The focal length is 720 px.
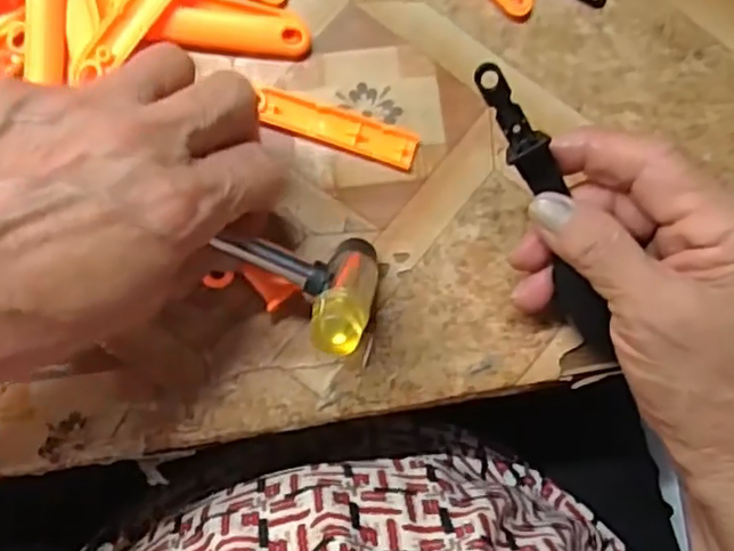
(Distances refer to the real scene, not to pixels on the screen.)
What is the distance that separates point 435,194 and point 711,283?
11.7 cm

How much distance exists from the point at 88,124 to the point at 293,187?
9.8 centimetres

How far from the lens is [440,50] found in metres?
0.310

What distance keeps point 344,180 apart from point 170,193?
0.100m

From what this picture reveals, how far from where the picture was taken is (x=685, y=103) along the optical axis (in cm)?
31.7

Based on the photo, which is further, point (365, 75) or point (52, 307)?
point (365, 75)

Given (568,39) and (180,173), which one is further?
(568,39)

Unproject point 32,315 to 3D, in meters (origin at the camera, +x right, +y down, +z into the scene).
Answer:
(-0.091, 0.011, 0.199)

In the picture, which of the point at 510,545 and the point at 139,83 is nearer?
the point at 139,83

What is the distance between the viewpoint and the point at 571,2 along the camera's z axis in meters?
0.318

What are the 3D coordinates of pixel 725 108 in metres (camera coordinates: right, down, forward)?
(0.159, -0.073, 0.317)

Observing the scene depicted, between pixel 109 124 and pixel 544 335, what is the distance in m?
0.187

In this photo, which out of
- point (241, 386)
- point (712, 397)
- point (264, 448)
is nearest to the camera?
point (712, 397)

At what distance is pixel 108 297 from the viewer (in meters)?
0.212

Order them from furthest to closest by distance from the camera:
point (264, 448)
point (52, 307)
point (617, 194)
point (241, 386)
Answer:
point (264, 448)
point (241, 386)
point (617, 194)
point (52, 307)

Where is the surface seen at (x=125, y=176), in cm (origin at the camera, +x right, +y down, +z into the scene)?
(-6.9, -2.8, 21.0)

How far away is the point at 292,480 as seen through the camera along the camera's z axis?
316 mm

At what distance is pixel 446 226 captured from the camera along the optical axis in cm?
30.4

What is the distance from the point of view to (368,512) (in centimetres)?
29.1

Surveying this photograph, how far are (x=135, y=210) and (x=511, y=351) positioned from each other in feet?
0.542

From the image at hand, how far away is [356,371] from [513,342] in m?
0.068

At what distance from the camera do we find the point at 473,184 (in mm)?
305

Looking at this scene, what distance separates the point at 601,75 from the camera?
31.5cm
